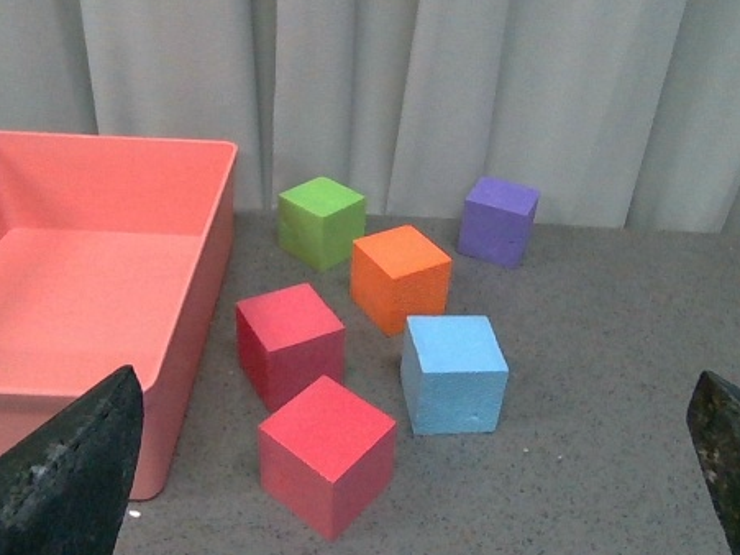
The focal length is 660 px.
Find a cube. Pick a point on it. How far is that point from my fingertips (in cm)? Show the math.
Where the fingertips would meet: at (416, 391), depth ~ 10.2 cm
Cube: at (327, 447), depth ~ 37.4 cm
Forward = object depth - fingertip depth = 37.4 - 10.2 = 27.2 cm
Right of the fingertips ~ -2.3 cm
Down from the fingertips ~ 8.2 cm
Straight-line distance = sqrt(forward**2 + right**2 + down**2) = sqrt(27.2**2 + (-2.3)**2 + 8.2**2) = 28.5 cm
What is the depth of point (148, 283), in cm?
59.3
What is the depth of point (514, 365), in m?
0.53
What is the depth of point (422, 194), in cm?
71.5
